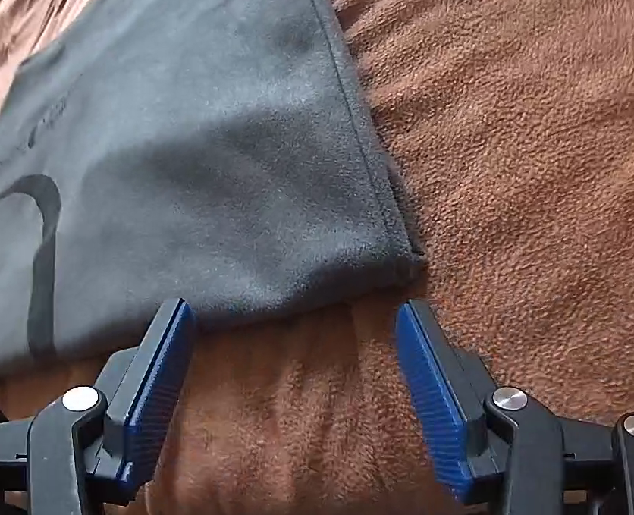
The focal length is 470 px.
Question: Work out how far pixel [324, 268] is from the camera's viewpoint. Round it. Tell me briefly.
Answer: Roughly 14 cm.

Question: Calculate the distance from pixel [510, 189] to pixel [447, 274]. Round it. Tell me briefly.
Answer: My estimate is 3 cm.

Question: Is the distance from the camera to pixel [510, 189] greater than the distance to pixel [100, 334]? (yes/no)
Answer: no

Question: Pixel [105, 462] and pixel [519, 372]: which one is nearer to the camera? Tell me briefly.
Answer: That would be pixel [105, 462].

Question: Check whether the distance from the camera to pixel [447, 274] is below 32 cm. (yes/no)
Answer: yes

Question: Find the depth of pixel [614, 325]. Round it. Tell me briefly.
Answer: It's about 10 cm away.

Question: Estimate, in the real 3D scene, the distance from pixel [519, 372] to pixel [324, 268]. Round it. Tell me briefly.
Answer: About 7 cm, straight-line.

